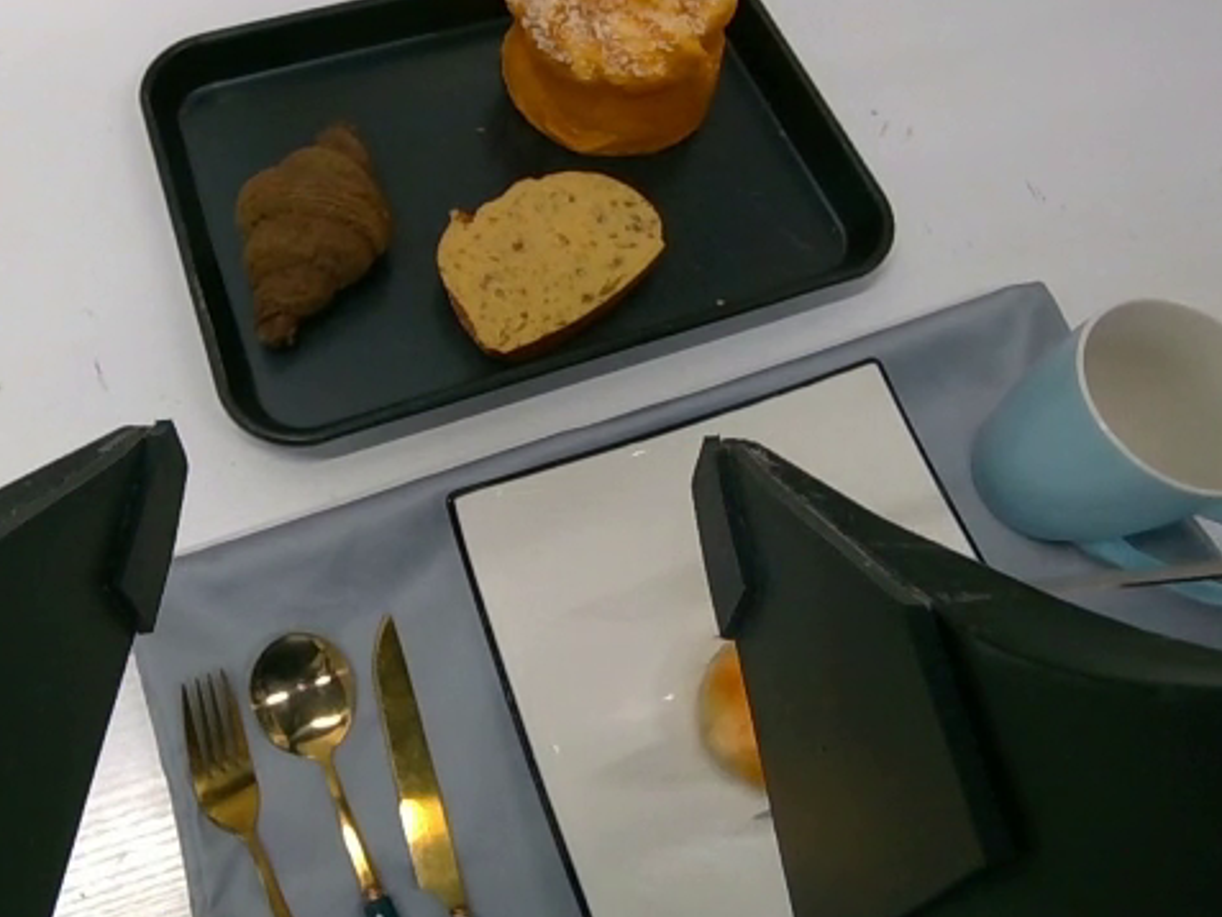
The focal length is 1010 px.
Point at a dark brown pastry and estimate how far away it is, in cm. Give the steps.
Position in the image: (311, 213)
Edges: (248, 275), (377, 190)
Size in the image = √((377 - 248)² + (275 - 190)²) = 154 px
True size ≈ 7.0 cm
Depth = focal length · true size / size in the image = 1010 · 7.0 / 154 = 45.9 cm
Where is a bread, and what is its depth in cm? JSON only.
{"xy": [562, 244], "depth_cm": 48.0}
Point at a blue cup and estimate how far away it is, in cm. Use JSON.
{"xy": [1148, 423], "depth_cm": 41.9}
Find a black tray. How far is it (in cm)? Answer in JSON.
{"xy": [772, 208], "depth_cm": 52.6}
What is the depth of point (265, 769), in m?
0.386
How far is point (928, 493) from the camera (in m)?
0.441
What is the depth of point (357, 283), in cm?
48.8
